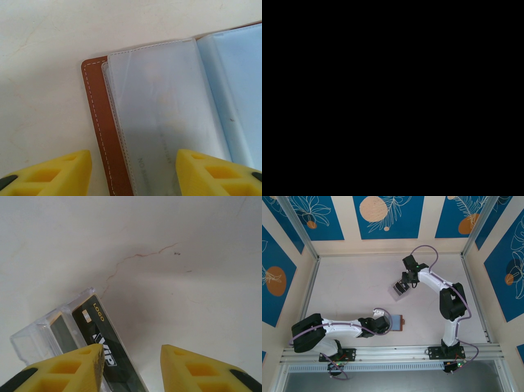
The horizontal and vertical correction to target the brown leather card holder @ x=98, y=122 is 22 mm to the left and 15 mm up.
For the fingertips to be even with the brown leather card holder @ x=98, y=122, the arm must advance 14 mm.
